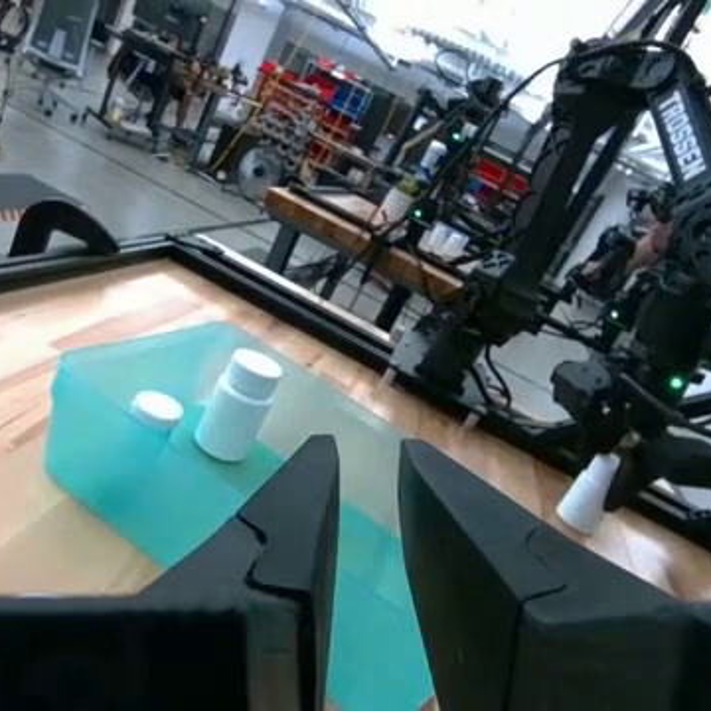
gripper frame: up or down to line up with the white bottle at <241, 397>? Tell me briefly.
Go down.
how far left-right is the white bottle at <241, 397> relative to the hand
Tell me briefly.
That's 6.0 cm to the left.
